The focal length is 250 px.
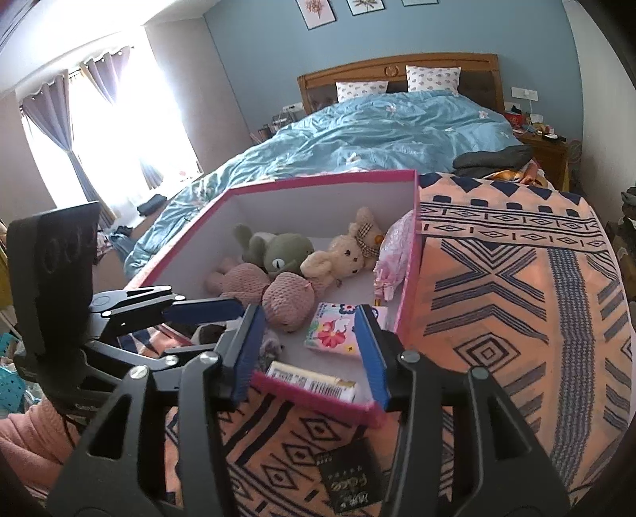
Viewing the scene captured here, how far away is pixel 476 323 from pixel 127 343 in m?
0.518

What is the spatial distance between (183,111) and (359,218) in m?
2.597

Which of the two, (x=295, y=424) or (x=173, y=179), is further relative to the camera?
(x=173, y=179)

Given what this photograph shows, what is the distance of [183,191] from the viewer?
1.197 meters

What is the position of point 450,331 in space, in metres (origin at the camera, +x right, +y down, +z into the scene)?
(0.140, 0.080, 0.202)

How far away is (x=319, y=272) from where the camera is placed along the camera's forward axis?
0.262 meters

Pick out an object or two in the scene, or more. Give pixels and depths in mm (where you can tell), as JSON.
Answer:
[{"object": "flowered tissue pack", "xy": [334, 330], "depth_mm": 220}, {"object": "green plush", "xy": [278, 251], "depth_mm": 294}, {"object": "cream bear", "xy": [346, 251], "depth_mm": 270}, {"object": "pink-rimmed white box", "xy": [410, 255], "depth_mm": 159}, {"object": "blue duvet", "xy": [378, 135], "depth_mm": 889}, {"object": "black packet", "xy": [350, 477]}]

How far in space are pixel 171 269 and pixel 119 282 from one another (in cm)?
201.8

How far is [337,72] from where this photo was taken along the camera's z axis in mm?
1683

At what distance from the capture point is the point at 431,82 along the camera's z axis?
1.216 metres

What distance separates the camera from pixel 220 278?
0.330m

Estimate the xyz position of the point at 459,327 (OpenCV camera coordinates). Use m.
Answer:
(0.151, 0.078, 0.201)

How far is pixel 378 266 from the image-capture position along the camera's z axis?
0.771ft

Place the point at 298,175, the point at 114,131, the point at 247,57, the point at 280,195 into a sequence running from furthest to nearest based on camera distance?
the point at 247,57, the point at 114,131, the point at 298,175, the point at 280,195

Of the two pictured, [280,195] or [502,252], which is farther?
[280,195]

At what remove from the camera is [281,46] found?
176.0 centimetres

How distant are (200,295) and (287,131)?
160.8 centimetres

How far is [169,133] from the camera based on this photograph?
2.035m
